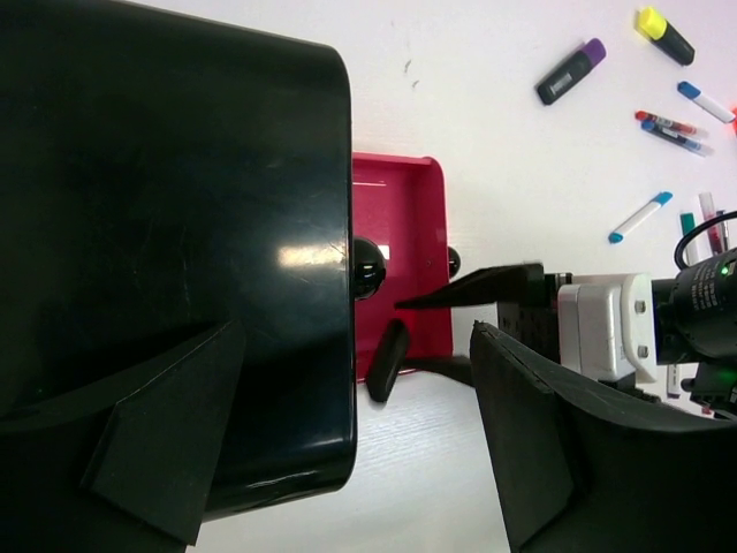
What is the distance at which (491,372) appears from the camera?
12.5 centimetres

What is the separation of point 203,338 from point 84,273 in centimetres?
4.6

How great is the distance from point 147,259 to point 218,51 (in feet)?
0.253

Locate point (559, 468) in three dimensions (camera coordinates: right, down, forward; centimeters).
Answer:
(3.3, 3.4, 8.0)

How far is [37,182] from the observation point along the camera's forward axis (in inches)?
5.23

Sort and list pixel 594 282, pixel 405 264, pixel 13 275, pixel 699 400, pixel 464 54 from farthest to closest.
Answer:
pixel 464 54 → pixel 405 264 → pixel 699 400 → pixel 594 282 → pixel 13 275

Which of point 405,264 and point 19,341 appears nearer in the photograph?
point 19,341

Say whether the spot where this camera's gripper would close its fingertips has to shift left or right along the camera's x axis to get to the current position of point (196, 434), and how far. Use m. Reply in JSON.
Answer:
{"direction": "left", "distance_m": 0.038}

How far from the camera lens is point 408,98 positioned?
0.405 metres

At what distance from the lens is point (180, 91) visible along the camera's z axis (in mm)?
151

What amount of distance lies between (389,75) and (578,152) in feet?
0.800

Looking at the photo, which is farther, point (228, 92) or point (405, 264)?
point (405, 264)

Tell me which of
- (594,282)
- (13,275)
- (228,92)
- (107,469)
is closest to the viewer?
(107,469)

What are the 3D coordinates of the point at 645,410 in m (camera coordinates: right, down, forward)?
(0.046, 0.022, 0.075)

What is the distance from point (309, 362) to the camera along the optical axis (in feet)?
0.559

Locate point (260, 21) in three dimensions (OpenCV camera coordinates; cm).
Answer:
(-8.7, -19.8, 34.6)

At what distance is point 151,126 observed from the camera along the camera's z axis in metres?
0.147

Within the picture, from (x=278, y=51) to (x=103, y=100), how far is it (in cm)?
6.5

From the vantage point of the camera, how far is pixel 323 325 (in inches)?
6.80

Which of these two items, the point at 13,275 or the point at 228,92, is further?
the point at 228,92

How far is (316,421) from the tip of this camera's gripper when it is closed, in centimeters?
4.5

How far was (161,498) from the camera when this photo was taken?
0.095 m

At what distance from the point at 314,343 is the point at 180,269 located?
0.055 metres

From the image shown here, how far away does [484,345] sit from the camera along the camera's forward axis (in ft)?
0.437

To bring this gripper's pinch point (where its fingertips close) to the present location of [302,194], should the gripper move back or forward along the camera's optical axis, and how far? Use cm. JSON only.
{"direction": "forward", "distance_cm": 2.0}

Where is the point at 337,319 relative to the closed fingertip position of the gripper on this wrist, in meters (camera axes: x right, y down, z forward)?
(-0.007, -0.002, 0.027)

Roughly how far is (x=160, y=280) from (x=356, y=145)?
0.265 m
